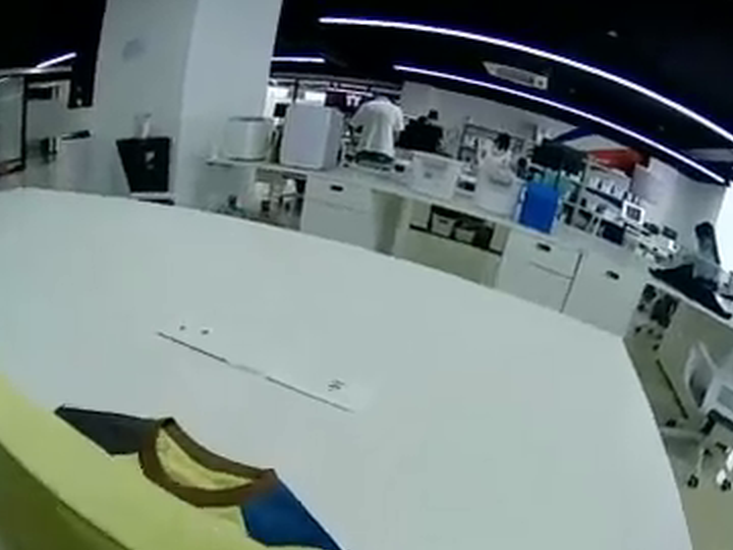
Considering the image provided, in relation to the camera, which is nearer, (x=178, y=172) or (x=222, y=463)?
(x=222, y=463)

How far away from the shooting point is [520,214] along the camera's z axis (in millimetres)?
2125

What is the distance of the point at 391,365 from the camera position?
1.862 feet

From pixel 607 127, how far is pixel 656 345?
3692 mm

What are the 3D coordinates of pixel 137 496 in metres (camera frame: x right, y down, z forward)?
(-0.085, 0.079, 0.126)

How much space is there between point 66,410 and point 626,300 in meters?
2.297

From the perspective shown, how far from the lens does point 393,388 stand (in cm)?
51.9

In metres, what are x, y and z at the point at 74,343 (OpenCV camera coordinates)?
(-0.385, 0.073, 0.468)

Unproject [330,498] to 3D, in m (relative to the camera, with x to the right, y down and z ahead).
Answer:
(-0.029, 0.191, 0.332)

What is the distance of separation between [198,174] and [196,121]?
33.2 cm

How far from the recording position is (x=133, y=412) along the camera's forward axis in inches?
14.80

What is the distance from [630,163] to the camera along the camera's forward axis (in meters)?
5.391

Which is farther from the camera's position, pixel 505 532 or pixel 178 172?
pixel 178 172

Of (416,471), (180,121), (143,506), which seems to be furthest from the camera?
(180,121)

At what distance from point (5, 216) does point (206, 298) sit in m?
0.995

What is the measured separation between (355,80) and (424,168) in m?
4.324

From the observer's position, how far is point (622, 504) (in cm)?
37.9

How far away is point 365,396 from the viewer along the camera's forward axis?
19.23 inches

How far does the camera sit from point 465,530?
32.2 centimetres

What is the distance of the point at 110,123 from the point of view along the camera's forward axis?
230.0 cm

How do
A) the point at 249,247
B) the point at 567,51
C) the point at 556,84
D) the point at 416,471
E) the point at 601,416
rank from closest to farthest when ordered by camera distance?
1. the point at 416,471
2. the point at 601,416
3. the point at 249,247
4. the point at 567,51
5. the point at 556,84

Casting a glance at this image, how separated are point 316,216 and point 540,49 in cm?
328.2

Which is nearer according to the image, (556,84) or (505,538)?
(505,538)
